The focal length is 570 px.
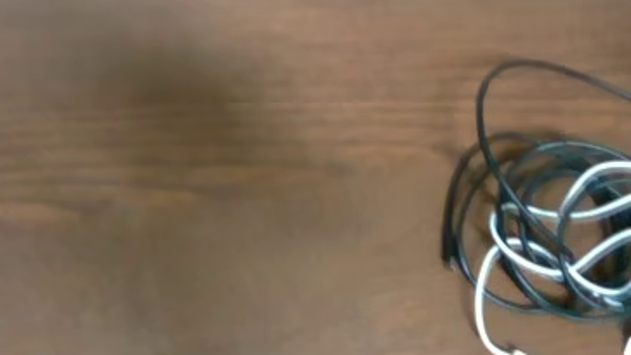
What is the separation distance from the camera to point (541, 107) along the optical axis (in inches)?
17.25

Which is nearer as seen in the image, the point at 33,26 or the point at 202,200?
the point at 202,200

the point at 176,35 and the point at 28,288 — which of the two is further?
the point at 176,35

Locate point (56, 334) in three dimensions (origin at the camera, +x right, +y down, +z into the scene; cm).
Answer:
(-15.0, 9.2, 33.2)

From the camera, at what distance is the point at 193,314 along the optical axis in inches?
13.67

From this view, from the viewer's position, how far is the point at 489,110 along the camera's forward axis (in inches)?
16.91

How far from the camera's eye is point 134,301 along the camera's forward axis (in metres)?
0.345

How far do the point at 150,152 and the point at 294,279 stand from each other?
126 mm

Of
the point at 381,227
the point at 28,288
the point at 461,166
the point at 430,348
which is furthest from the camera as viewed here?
the point at 461,166

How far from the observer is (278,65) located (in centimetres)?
41.5

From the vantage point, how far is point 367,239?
1.246 ft

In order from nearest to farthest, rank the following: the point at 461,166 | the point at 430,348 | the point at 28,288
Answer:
the point at 28,288 → the point at 430,348 → the point at 461,166

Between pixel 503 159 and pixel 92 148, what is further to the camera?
pixel 503 159

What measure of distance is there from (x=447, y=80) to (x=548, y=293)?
0.174 m

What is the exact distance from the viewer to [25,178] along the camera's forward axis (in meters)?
0.361

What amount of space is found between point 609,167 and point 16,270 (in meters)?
0.382

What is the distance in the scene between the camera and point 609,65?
0.464 m

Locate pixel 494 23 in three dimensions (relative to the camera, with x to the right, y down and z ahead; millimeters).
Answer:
(147, -126, 459)

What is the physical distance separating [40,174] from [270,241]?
14.9cm

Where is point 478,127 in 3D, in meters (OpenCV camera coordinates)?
(0.123, -0.037, 0.419)

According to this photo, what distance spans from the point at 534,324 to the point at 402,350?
97mm

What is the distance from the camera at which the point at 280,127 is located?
398mm

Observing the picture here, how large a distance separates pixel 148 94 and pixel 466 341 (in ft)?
0.888
